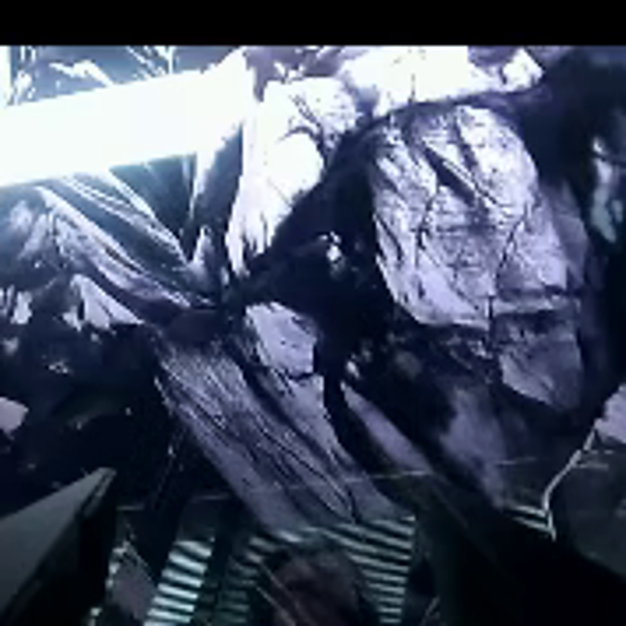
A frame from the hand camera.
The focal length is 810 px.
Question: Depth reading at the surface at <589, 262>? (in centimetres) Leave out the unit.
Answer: 28.8

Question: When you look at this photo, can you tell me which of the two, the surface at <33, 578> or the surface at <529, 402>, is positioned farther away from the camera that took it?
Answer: surface at <529, 402>

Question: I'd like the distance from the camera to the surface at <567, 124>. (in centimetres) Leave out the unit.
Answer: 26.9

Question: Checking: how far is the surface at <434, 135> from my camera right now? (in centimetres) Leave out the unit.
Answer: 27.4

